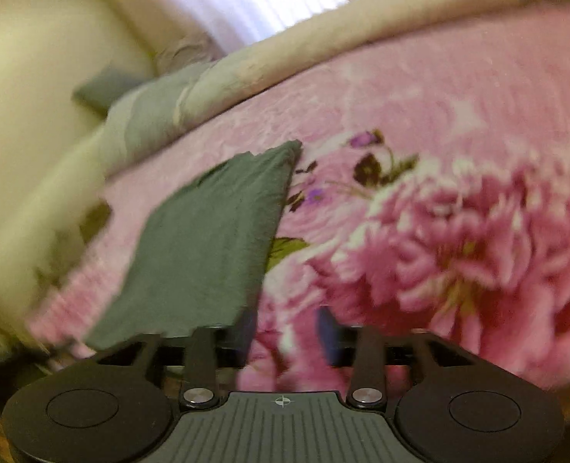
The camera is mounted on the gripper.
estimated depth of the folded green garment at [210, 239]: 287 millimetres.
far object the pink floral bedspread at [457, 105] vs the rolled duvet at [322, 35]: The rolled duvet.
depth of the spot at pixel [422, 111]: 269 millimetres.
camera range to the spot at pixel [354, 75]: 449 millimetres.
